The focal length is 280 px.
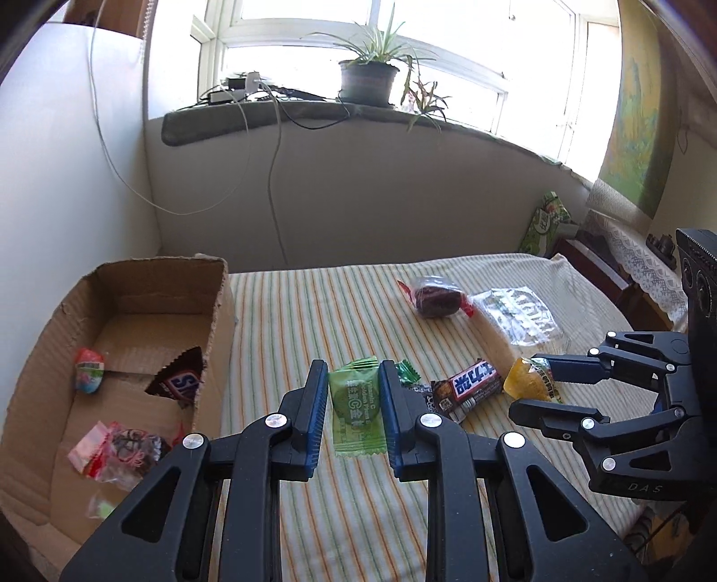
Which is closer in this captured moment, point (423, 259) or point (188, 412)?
point (188, 412)

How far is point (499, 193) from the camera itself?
72.5 cm

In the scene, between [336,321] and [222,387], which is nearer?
[222,387]

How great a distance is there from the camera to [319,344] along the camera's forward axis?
0.767ft

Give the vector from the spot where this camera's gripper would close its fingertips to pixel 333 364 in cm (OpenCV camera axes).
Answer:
(-1.6, 2.0, 8.9)

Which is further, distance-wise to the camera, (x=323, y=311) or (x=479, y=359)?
(x=323, y=311)

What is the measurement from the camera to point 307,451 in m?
0.071

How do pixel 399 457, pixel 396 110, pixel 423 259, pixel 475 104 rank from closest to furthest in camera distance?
1. pixel 399 457
2. pixel 396 110
3. pixel 423 259
4. pixel 475 104

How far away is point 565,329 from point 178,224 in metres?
0.760

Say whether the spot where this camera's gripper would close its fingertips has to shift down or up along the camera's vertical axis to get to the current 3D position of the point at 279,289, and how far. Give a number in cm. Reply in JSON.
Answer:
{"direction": "up", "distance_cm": 4.3}

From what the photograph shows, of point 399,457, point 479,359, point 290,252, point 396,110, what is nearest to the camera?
point 399,457

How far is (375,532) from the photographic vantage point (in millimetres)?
120

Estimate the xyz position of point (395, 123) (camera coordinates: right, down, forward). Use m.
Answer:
(0.093, -0.389, 0.525)

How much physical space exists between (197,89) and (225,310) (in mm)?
1207

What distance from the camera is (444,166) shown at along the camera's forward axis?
62.3 centimetres

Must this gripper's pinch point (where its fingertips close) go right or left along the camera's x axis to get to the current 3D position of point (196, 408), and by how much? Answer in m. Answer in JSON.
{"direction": "left", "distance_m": 0.076}

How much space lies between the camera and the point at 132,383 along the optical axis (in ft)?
0.536

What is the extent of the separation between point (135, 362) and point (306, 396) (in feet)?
0.634

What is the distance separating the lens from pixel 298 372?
0.209 m

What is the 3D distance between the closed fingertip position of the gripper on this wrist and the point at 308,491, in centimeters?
9.0

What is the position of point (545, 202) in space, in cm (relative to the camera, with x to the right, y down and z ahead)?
(68.7, -34.1, 77.1)

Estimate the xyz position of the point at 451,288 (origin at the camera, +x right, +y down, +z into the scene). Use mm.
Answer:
(98, -10, 263)

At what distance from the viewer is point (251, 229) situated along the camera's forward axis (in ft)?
1.946

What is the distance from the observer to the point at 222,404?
0.175 metres

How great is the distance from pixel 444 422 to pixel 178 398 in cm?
13.7

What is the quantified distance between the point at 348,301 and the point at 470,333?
13.1 centimetres

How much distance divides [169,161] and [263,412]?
0.560 metres
